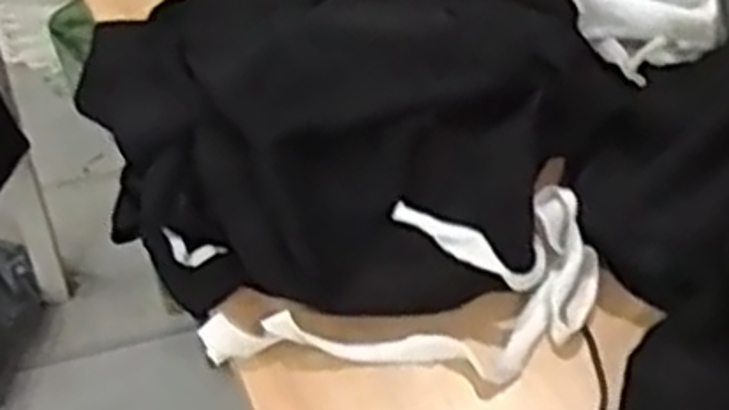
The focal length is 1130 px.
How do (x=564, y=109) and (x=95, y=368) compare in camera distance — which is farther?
(x=95, y=368)

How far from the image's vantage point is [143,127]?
897 millimetres

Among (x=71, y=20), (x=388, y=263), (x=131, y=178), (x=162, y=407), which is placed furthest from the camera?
(x=162, y=407)

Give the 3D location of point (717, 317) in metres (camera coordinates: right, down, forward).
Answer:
(0.232, 0.074, 0.734)

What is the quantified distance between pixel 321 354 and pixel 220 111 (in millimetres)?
200

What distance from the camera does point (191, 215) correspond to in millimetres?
823

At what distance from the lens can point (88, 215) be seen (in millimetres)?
1896

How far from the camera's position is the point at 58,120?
2024mm

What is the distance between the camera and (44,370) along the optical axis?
1.66m

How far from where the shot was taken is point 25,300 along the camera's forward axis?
1.68m

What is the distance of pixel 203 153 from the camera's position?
2.719ft

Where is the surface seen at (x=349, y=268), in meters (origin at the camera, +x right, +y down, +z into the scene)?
(-0.010, 0.044, 0.787)

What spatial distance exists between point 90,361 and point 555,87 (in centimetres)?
104.9

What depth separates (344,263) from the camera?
0.79 meters

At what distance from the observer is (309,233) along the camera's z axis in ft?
2.58

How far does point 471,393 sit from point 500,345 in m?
0.04

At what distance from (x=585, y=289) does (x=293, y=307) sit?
8.11 inches

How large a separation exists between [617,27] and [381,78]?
26.3 cm

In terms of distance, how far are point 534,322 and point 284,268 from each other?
0.18 metres

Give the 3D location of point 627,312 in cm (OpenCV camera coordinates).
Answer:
(18.5, 7.5, 78.7)

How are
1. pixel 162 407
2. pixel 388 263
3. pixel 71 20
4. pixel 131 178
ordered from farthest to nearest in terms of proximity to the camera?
pixel 162 407 > pixel 71 20 > pixel 131 178 > pixel 388 263

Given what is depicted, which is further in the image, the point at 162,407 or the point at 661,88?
the point at 162,407

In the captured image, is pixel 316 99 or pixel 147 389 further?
pixel 147 389
